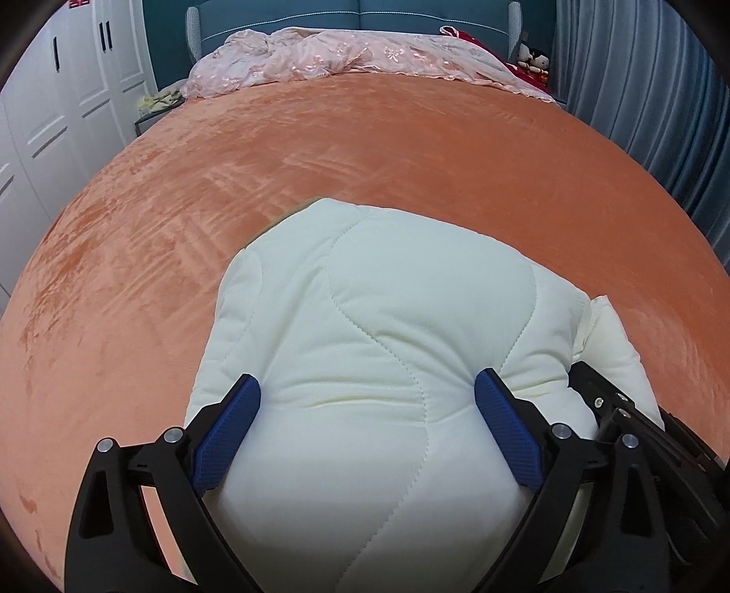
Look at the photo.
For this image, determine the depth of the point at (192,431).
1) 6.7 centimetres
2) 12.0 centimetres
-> 1
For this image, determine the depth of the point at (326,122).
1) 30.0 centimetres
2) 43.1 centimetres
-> 2
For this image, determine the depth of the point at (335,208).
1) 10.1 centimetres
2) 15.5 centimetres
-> 2
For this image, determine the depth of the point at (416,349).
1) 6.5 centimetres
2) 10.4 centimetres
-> 2
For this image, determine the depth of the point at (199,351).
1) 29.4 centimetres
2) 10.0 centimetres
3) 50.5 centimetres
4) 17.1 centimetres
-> 4
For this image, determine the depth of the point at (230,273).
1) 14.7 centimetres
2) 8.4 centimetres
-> 1
